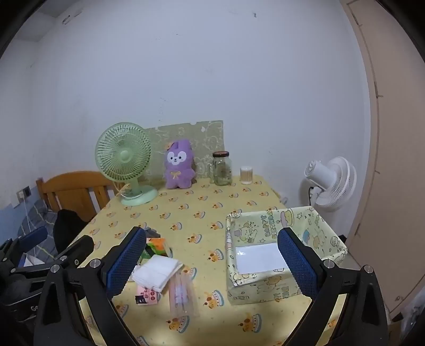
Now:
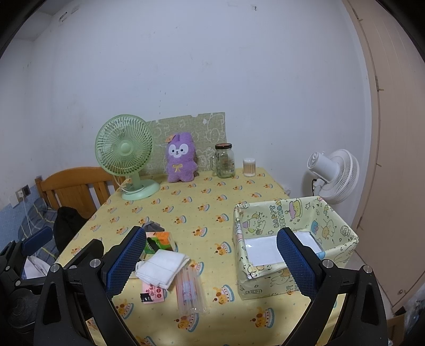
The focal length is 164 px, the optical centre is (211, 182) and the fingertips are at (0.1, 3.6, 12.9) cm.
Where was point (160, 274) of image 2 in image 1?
[154, 278]
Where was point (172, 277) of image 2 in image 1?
[166, 282]
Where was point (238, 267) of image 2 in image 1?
[227, 274]
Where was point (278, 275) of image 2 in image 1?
[264, 283]
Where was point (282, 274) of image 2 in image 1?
[268, 282]
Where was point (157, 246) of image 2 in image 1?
[152, 251]
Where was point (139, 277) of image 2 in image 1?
[134, 280]
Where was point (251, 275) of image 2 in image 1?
[236, 283]
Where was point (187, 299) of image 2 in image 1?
[179, 302]
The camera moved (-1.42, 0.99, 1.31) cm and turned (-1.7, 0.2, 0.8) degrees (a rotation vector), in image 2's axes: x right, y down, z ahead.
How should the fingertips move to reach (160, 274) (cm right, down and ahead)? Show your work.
Match in image 1: (154, 278)
Lens distortion: too large to triangulate
Estimated depth ≈ 23.8 cm
Right of the camera ≈ -8.7 cm
Down from the camera ≈ 15.6 cm
Offset = (right, down, depth) - fingertips = (-8.7, 15.6, 23.8) - (0.1, 3.6, 12.9) = (-8.8, 12.0, 10.9) cm
Is that point where the fingertips would close? no
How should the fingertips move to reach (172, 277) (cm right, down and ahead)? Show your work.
Match in image 1: (166, 282)
Lens distortion: too large to triangulate
Estimated depth ≈ 24.2 cm
Right of the camera ≈ -6.6 cm
Down from the camera ≈ 16.4 cm
Offset = (right, down, depth) - fingertips = (-6.6, 16.4, 24.2) - (0.1, 3.6, 12.9) = (-6.7, 12.8, 11.3) cm
Is that point where the fingertips would close? no
